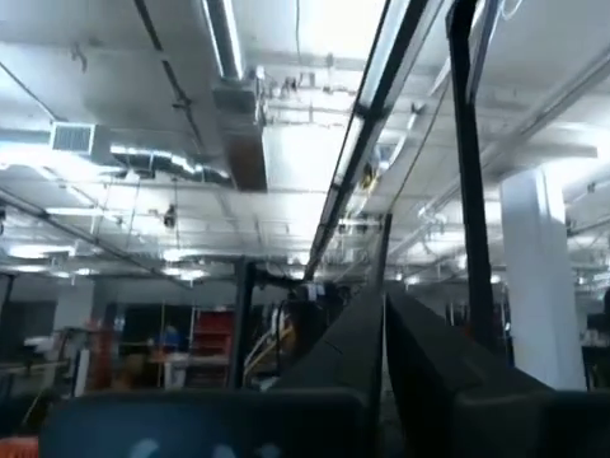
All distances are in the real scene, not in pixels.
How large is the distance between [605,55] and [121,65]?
2.64m

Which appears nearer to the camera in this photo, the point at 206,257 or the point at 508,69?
the point at 508,69

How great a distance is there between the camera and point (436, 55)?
2.23 metres

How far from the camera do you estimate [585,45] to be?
2014 millimetres

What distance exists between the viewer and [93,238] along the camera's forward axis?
4.49 metres

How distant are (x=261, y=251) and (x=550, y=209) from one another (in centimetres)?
290.9

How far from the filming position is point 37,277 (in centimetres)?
427.2

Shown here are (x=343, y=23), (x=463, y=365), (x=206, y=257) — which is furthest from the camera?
(x=206, y=257)

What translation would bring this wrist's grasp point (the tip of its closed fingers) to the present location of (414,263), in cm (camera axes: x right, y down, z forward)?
(110.5, 33.7, 400.1)

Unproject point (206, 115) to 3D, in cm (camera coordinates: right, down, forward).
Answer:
(-63.1, -73.9, 275.8)

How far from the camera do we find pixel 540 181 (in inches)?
118.96

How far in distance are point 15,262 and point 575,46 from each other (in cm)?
499.6

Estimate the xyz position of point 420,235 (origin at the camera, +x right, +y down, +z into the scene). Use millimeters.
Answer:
(1200, 73, 4182)

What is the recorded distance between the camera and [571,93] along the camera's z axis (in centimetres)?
225.6

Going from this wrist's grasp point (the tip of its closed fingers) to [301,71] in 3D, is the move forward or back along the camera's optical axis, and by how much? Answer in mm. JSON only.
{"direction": "forward", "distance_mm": 2236}

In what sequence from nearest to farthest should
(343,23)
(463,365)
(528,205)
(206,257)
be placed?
(463,365) → (343,23) → (528,205) → (206,257)

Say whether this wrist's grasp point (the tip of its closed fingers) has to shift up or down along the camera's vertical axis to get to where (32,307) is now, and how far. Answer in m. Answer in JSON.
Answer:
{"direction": "down", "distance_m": 0.722}

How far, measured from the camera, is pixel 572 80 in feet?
7.30

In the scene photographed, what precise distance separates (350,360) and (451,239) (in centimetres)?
424.3

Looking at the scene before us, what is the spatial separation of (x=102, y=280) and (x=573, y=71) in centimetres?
437.8

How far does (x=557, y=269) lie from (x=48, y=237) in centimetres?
471.7

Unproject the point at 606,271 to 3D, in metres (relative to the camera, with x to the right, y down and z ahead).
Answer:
(3.074, 0.434, 3.870)

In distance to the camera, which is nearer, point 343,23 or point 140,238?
point 343,23

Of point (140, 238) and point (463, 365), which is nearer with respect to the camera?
point (463, 365)

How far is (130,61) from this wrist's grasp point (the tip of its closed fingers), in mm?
2647

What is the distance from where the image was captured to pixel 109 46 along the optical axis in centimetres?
228.6

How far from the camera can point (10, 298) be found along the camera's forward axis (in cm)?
415.0
